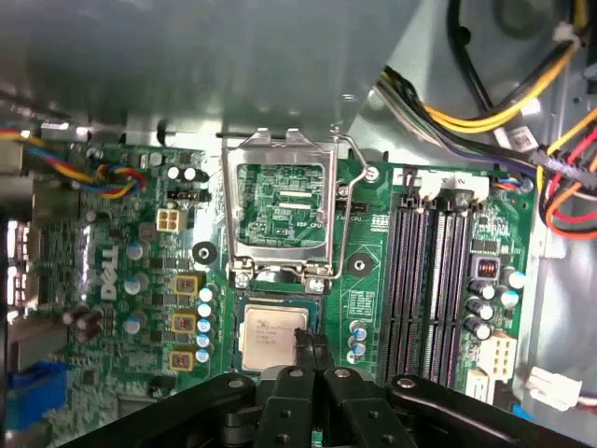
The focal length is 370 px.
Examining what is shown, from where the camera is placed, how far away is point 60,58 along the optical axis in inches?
3.67

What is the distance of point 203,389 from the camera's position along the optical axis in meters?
0.105

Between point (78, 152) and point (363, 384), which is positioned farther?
point (78, 152)

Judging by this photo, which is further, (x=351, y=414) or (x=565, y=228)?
(x=565, y=228)

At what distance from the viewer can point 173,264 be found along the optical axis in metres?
0.180

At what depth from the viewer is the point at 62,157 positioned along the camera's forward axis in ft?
0.574

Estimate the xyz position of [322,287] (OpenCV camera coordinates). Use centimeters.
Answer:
(1.2, 2.7, 17.7)

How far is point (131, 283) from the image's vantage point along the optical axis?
17.5 centimetres

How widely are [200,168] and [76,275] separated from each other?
3.24 inches

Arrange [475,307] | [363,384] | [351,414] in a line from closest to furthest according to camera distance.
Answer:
[351,414] < [363,384] < [475,307]

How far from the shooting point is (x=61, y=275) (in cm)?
18.2

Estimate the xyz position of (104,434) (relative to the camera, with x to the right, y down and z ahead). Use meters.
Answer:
(-0.042, 0.044, 0.079)

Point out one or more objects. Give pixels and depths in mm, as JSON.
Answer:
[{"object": "cpu", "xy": [266, 336], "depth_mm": 175}, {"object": "green mobo", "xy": [364, 280], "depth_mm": 179}]

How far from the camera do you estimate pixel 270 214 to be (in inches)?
7.02

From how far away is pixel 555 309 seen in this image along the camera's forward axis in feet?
0.624

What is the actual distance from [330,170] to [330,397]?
3.42 inches

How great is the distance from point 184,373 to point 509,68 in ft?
0.729

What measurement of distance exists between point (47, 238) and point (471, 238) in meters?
0.207
